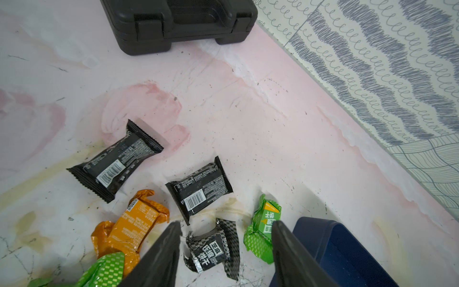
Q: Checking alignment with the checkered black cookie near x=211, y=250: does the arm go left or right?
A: left
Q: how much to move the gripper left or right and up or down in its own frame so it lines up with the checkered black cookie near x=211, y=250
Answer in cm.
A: left by 1.7 / down by 10.8
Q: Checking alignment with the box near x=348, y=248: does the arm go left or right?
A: right
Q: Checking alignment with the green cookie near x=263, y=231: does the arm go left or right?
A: right
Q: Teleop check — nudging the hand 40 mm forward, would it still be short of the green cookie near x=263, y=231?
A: yes
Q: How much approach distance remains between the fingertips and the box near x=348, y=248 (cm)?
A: 9.8
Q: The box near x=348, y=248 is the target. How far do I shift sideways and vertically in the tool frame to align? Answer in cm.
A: right by 20.2 / down by 18.1
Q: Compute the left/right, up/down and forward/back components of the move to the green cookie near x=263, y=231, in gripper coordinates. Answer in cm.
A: right by 5.2 / down by 11.8 / forward by 8.2
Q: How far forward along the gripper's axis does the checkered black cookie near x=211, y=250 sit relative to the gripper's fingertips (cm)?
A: 5.2
